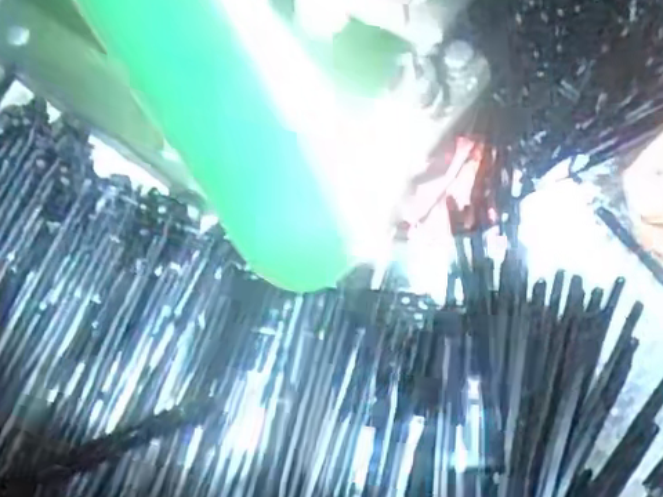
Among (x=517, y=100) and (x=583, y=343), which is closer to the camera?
(x=583, y=343)

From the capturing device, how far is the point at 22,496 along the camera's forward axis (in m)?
0.311

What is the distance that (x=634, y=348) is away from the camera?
321 millimetres

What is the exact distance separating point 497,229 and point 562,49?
0.091 m

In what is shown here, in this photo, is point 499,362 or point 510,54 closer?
point 499,362

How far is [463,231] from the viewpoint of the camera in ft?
1.153

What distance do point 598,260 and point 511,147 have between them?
6.2cm

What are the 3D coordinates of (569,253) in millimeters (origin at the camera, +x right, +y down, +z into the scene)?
(97, 2, 338)

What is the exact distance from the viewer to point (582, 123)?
36.5 centimetres

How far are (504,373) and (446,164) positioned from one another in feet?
0.316

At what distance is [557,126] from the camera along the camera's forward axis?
0.364m

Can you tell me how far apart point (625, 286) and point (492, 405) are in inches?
3.00

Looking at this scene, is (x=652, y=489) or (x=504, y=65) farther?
(x=504, y=65)

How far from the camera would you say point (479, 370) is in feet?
1.031

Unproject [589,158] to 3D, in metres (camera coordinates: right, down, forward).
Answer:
(0.112, -0.039, 0.359)

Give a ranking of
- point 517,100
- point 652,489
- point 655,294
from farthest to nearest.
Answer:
1. point 517,100
2. point 655,294
3. point 652,489

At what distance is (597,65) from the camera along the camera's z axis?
37.1 centimetres

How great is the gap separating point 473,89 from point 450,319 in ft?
0.311

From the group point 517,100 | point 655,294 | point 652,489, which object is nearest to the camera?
point 652,489

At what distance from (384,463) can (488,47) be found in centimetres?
18.2

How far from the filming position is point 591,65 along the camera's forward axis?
371 mm

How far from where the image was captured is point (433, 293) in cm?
33.4

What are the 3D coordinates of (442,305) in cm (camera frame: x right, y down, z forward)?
(4.4, 2.3, 33.2)
